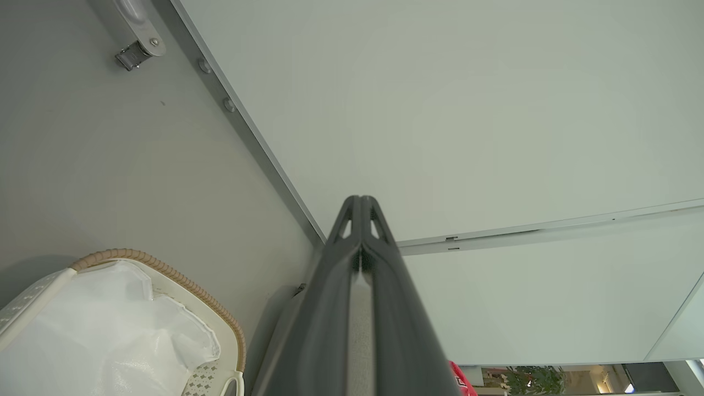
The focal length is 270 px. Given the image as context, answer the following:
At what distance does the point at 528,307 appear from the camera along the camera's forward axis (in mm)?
1002

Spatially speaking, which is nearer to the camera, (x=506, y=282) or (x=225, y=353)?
(x=225, y=353)

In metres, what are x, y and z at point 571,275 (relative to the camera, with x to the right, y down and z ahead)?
(0.730, 0.219, 0.861)

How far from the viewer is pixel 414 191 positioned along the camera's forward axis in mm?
749

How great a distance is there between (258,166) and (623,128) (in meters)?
0.929

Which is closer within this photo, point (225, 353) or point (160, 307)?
point (160, 307)

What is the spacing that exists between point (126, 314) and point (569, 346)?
62.14 inches

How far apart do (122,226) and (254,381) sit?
46.1 centimetres

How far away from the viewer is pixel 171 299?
37.8 cm

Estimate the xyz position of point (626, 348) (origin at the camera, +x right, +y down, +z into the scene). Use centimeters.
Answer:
(122.1, 62.3, 110.2)

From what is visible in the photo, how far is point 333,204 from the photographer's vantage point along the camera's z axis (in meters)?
0.813

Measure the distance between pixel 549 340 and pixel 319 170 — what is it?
4.059ft

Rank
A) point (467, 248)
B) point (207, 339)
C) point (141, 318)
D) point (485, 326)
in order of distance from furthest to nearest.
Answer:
point (485, 326) → point (467, 248) → point (207, 339) → point (141, 318)

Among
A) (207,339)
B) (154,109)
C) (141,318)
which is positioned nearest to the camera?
(141,318)

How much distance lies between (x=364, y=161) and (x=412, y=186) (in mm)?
152

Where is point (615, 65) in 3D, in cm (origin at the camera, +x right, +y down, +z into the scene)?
(50.7, -27.9, 47.8)

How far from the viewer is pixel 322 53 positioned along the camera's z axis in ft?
1.806

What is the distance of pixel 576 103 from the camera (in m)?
0.539

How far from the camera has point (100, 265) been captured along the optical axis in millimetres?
306

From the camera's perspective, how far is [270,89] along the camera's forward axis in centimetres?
61.0

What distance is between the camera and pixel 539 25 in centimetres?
46.5

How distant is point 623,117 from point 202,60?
0.926 m

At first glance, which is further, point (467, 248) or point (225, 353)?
point (467, 248)
